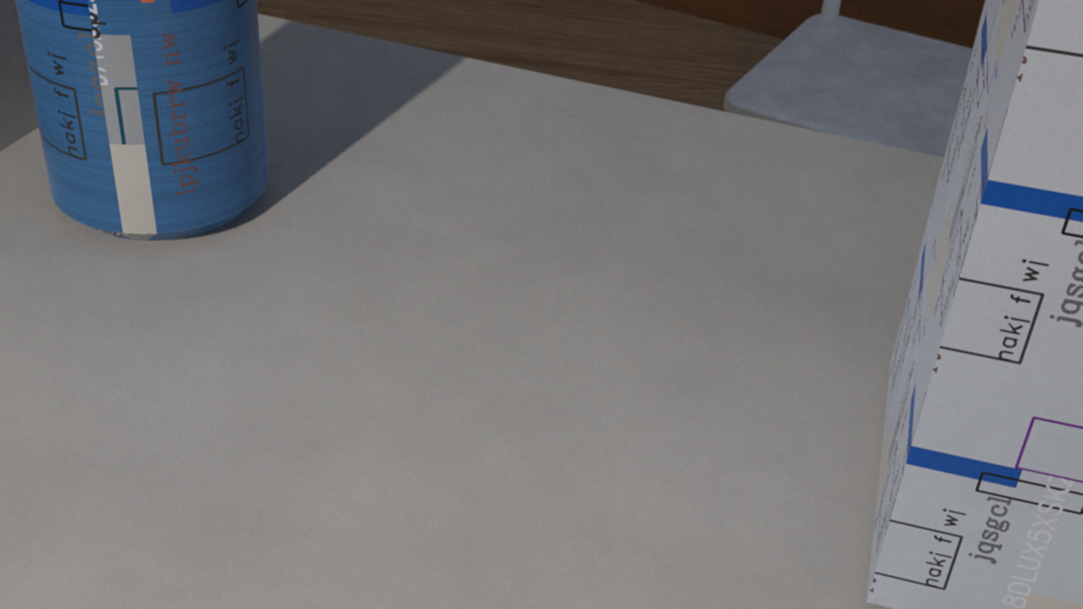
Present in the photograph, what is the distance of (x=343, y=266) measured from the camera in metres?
0.376

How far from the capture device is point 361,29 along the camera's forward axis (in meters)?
3.135

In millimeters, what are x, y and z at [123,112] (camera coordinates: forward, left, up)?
(352, 114, 52)

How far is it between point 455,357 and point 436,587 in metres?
0.082

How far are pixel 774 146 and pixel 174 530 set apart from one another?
25.7 cm

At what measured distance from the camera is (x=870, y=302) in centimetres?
37.6

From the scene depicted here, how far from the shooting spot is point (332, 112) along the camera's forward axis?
1.499 feet

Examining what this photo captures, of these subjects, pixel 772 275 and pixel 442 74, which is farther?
pixel 442 74

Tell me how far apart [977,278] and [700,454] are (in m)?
0.104

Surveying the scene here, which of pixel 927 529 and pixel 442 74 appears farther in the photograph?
pixel 442 74

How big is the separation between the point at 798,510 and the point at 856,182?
0.168 meters

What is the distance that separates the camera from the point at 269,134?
44.1cm

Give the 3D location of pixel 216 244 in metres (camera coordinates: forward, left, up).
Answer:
(0.382, 0.096, 0.018)

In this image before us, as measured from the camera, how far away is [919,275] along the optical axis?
31.7 cm

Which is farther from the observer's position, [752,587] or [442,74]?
[442,74]

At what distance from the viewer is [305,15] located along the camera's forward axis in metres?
3.184

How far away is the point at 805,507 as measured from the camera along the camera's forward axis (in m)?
0.303

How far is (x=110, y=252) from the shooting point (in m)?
0.376

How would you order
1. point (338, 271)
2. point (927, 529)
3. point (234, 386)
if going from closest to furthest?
point (927, 529)
point (234, 386)
point (338, 271)

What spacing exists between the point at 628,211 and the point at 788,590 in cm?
16.2

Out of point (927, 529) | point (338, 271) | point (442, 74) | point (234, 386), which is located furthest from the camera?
point (442, 74)

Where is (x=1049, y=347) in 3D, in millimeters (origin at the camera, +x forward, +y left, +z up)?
(233, -92, -8)

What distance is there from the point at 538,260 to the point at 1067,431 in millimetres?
178
